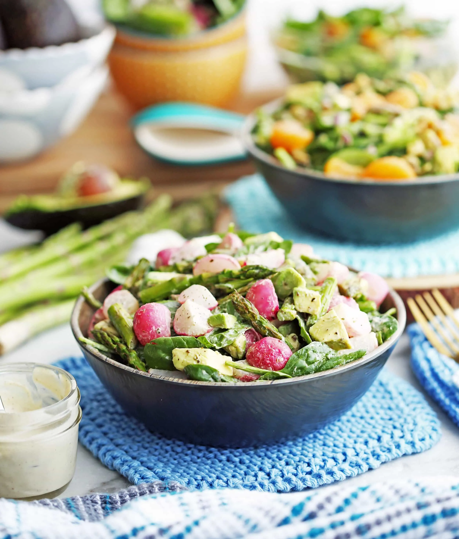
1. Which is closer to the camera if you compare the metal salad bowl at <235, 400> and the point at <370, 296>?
The metal salad bowl at <235, 400>.
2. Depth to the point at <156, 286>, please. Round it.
24 in.
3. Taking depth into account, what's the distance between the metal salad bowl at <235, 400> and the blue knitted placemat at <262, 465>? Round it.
2 in.
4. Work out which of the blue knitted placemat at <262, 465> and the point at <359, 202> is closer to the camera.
The blue knitted placemat at <262, 465>.
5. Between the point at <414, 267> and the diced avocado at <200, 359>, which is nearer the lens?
The diced avocado at <200, 359>.
